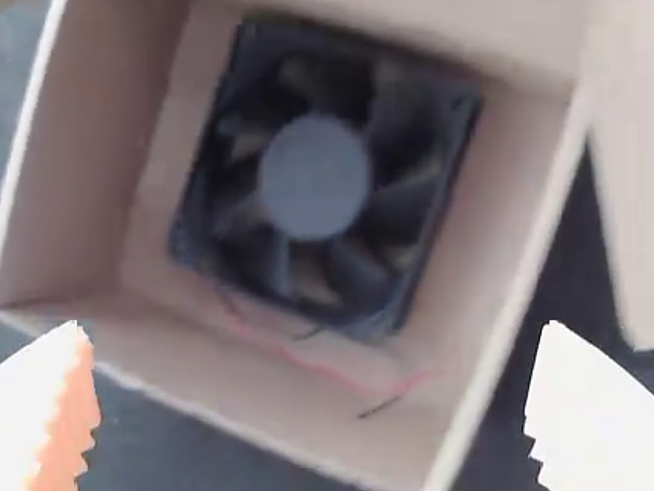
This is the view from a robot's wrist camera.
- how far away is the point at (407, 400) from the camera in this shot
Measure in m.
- ~0.329 m
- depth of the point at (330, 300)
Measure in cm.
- ~31.9 cm
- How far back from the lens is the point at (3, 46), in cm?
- ~36.9 cm
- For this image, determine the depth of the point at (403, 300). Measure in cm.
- ~30.8 cm
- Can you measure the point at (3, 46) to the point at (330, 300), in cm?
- ~19.9 cm
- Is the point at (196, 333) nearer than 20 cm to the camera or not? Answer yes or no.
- no
